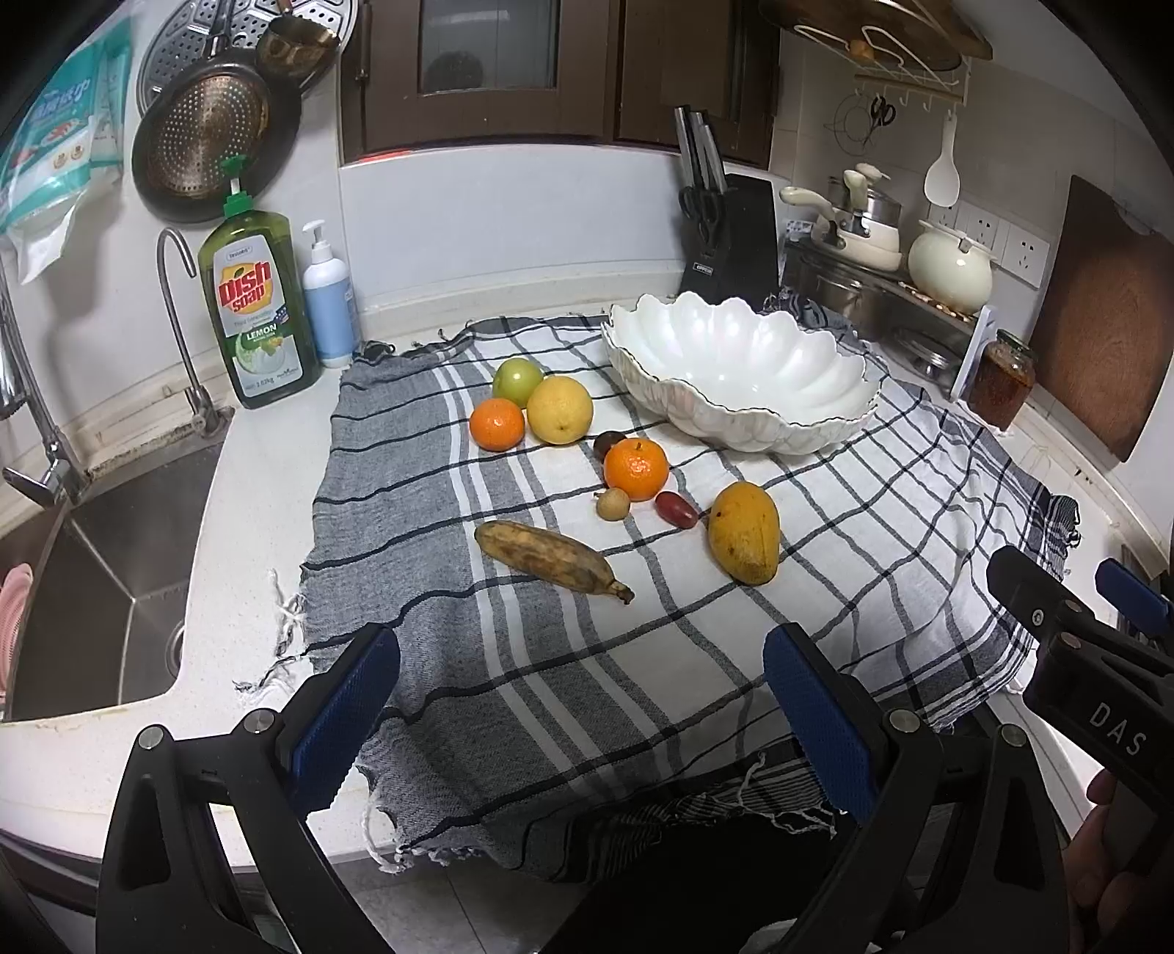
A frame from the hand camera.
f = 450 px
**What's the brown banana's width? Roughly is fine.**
1 inch.

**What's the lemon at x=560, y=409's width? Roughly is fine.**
2 inches.

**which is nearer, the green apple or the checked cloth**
The checked cloth.

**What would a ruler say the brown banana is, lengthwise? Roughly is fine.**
4 inches.

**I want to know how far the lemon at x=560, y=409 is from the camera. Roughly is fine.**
14 inches.

